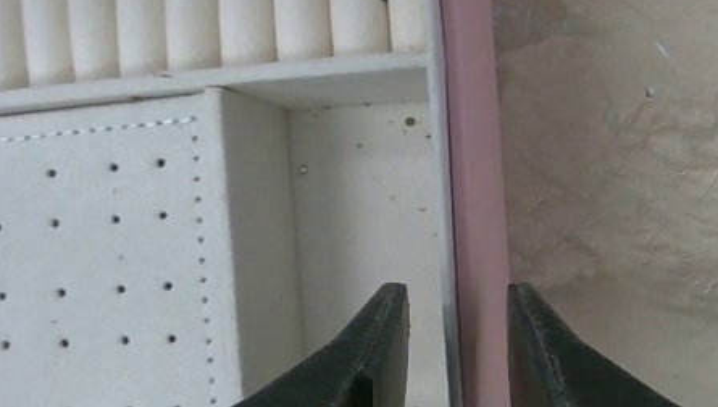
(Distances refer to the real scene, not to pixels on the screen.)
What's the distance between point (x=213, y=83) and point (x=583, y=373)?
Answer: 108 millimetres
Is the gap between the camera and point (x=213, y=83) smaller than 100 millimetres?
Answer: Nope
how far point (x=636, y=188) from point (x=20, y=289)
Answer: 167 millimetres
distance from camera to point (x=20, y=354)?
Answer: 179 millimetres
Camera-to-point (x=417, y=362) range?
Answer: 180 millimetres
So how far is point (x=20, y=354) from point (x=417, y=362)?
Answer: 95 millimetres
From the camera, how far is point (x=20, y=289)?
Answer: 179 millimetres
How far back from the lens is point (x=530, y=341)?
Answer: 103 millimetres
